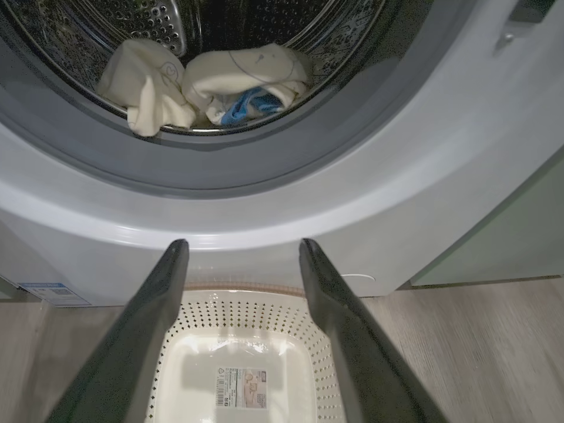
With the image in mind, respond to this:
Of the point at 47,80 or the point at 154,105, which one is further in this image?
the point at 154,105

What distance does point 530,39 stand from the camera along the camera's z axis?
0.182 metres

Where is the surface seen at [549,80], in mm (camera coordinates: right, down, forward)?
(170, -84, 194)

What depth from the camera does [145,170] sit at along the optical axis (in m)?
0.256

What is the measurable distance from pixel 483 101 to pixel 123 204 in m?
0.315

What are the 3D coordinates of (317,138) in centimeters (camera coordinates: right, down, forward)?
(2.9, -6.0, 24.5)

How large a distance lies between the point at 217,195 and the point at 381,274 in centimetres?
28.7

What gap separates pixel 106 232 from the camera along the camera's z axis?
0.946 ft

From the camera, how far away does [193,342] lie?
481 millimetres

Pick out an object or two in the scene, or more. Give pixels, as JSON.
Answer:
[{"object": "drum", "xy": [152, 18]}]

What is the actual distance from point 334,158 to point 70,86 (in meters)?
0.250

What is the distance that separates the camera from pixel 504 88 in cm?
20.8

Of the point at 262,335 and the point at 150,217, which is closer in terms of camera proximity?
the point at 150,217

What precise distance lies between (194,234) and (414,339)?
0.440 metres

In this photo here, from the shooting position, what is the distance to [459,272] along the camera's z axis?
1.527 feet

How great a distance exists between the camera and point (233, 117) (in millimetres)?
296

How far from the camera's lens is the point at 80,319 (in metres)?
0.491

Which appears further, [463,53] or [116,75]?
[116,75]
